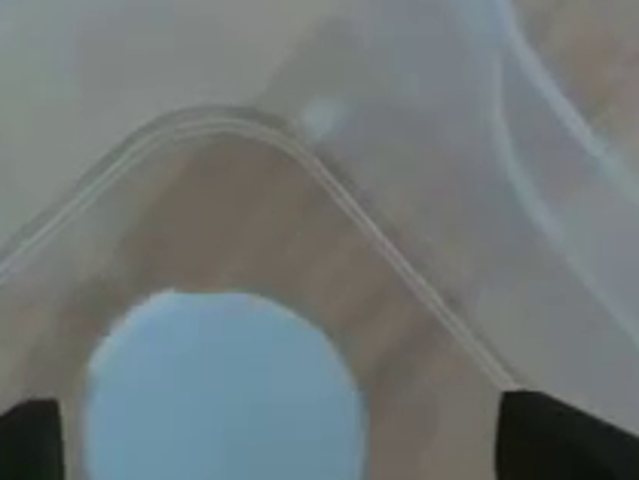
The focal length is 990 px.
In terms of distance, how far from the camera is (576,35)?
0.16 meters

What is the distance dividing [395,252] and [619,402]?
4.3 centimetres

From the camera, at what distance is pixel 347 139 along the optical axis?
15.7 cm

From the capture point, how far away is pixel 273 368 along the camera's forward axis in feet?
0.30

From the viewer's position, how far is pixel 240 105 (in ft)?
0.51

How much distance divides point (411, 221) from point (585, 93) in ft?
0.11

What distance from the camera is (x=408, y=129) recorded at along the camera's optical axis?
158mm

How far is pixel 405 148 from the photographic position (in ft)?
0.52

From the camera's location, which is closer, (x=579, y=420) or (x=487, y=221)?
(x=579, y=420)

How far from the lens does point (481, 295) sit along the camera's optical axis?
161mm

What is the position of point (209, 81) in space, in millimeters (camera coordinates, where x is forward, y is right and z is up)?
(154, -18, 25)

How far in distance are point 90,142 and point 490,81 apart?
6.3cm

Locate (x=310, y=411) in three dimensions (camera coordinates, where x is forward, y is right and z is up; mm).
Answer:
(93, -1, -16)

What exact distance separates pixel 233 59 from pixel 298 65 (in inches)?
0.39

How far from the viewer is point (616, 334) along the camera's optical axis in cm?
16.4

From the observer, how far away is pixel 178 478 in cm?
9.1

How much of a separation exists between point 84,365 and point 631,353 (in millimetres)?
87

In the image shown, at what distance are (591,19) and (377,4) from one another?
1.31 inches

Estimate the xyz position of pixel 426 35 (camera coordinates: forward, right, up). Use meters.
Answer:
(0.158, 0.016, 0.032)
